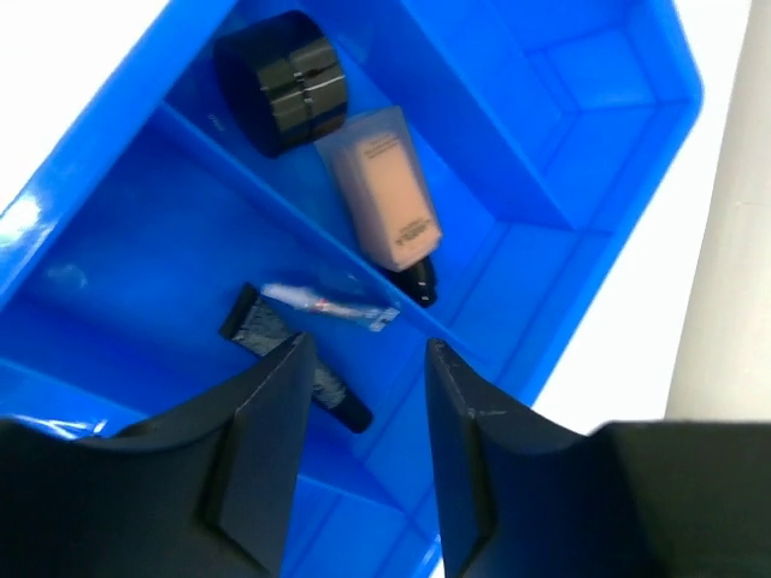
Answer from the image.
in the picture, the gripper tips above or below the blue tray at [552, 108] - Below
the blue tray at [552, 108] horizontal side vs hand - Right
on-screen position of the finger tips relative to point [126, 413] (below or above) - Above
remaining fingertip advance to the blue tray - 19.0 cm
